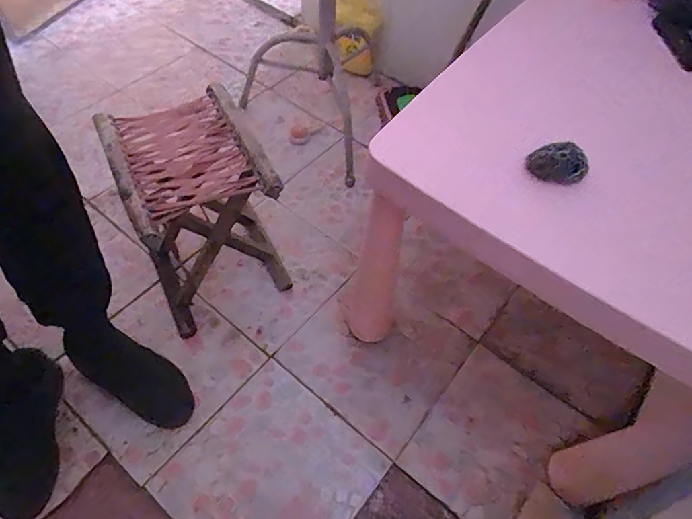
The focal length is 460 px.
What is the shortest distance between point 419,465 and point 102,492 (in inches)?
20.85

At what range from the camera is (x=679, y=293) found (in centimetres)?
55.6

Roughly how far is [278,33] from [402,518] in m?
1.448

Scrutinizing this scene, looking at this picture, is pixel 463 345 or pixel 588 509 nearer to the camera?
pixel 588 509

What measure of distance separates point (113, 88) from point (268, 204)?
26.15 inches

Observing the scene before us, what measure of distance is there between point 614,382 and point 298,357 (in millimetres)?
599

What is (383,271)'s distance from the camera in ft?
3.338

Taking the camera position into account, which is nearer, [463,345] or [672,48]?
[672,48]

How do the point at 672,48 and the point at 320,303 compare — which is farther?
the point at 320,303

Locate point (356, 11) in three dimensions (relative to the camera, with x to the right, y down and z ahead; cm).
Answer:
(3.1, -75.8, 139.7)

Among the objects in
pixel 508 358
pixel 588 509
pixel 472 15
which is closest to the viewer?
pixel 588 509

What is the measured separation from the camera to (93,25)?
1520 millimetres

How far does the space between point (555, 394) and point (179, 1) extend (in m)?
1.747

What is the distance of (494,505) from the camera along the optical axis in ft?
2.516

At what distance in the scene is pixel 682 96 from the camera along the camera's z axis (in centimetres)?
63.4

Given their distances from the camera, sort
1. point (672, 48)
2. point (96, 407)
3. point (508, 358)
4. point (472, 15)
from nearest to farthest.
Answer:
point (672, 48) → point (96, 407) → point (508, 358) → point (472, 15)

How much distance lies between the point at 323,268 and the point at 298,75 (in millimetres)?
658

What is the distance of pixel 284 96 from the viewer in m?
1.396

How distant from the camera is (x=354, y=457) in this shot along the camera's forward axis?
79.6cm

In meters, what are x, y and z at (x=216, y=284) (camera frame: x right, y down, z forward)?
(-0.276, 0.054, 0.973)

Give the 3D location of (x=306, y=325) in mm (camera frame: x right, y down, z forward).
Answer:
(-81, 133, 928)

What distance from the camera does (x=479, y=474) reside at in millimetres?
796

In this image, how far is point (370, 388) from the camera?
0.868m
